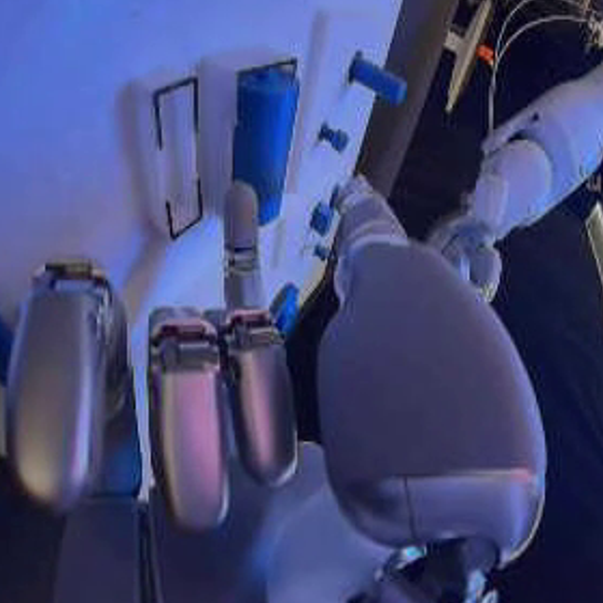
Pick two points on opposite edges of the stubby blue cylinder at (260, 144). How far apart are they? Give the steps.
Physical span ≈ 2.5 cm
Endpoints: (233, 142), (289, 147)
Apparent span = √((289 − 233)² + (147 − 142)²) = 56 px
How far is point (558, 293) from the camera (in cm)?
131.4
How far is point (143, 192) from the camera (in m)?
0.108
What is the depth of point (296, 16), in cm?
12.9
